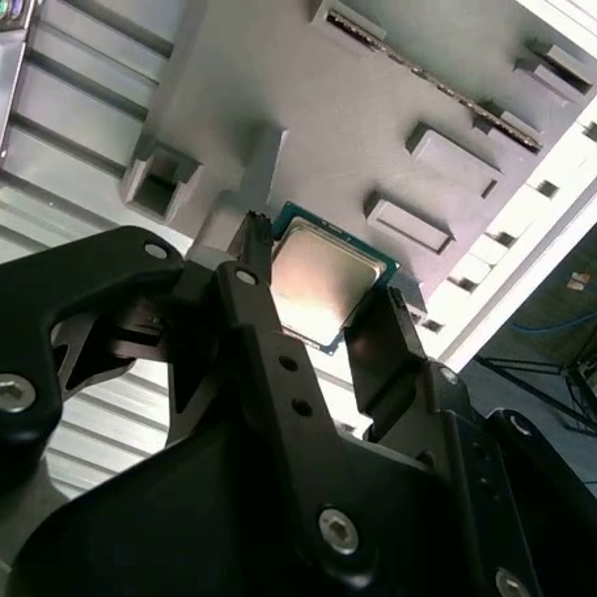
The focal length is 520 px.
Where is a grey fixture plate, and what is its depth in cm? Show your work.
Position in the image: (253, 64)
Endpoints: (166, 73), (539, 163)
Size in the image = sqrt((539 - 166)**2 + (163 - 73)**2) = 384 px
Real size ~ 22.5 cm
Distance from the camera = focal length * real size / size in the image = 520 * 22.5 / 384 = 30.5 cm
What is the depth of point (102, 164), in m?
0.328
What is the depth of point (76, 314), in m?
0.086
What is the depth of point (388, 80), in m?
0.288
